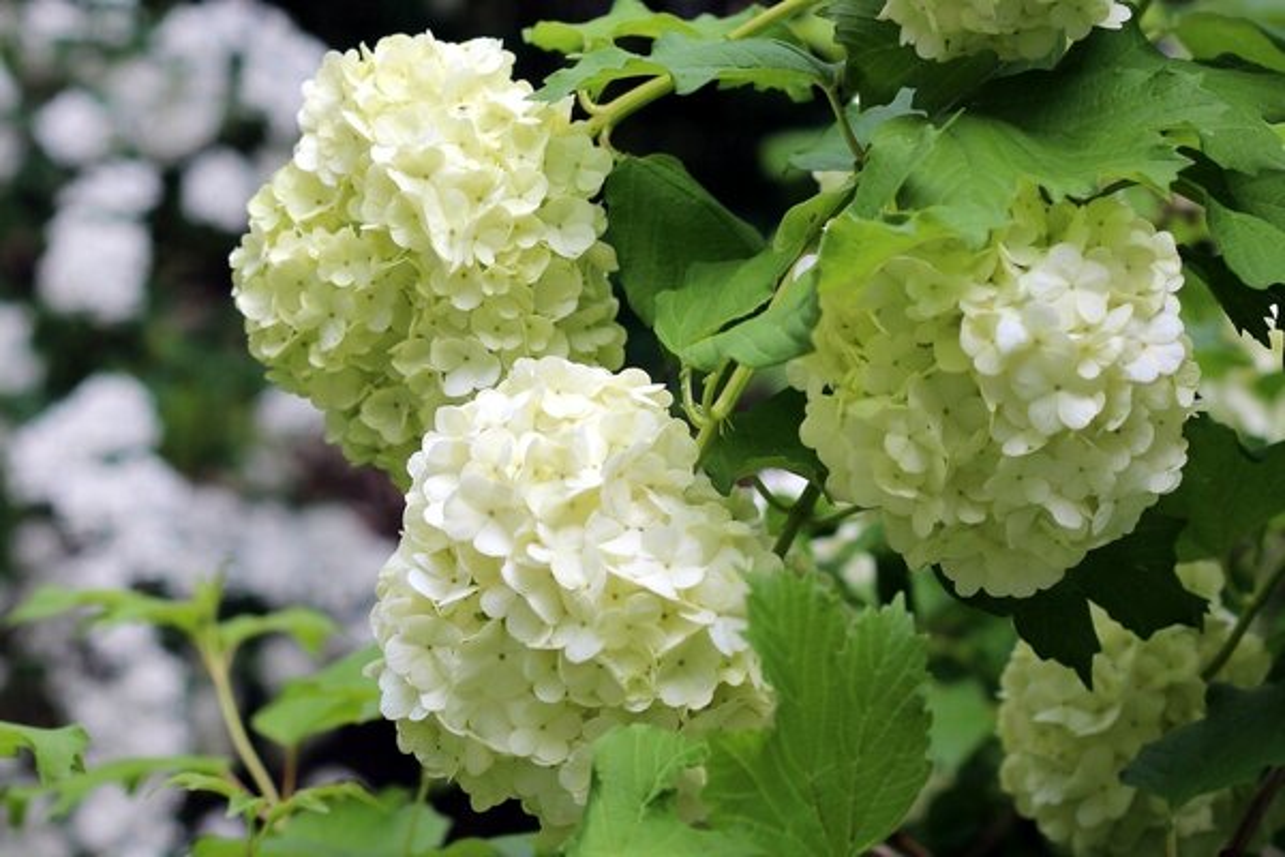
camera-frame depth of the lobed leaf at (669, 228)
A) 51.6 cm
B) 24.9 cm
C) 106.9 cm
A)

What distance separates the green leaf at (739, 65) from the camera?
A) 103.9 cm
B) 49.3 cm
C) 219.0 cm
B)

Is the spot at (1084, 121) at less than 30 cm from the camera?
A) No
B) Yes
A)

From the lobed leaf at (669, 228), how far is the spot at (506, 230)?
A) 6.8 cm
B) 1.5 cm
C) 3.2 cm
C)

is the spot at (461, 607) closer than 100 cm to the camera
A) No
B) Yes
B)

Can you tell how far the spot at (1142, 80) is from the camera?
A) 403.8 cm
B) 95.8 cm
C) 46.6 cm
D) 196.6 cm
C)

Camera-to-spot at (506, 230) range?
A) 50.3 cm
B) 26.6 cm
A)

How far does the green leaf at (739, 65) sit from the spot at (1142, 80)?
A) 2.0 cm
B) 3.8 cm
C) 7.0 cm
C)

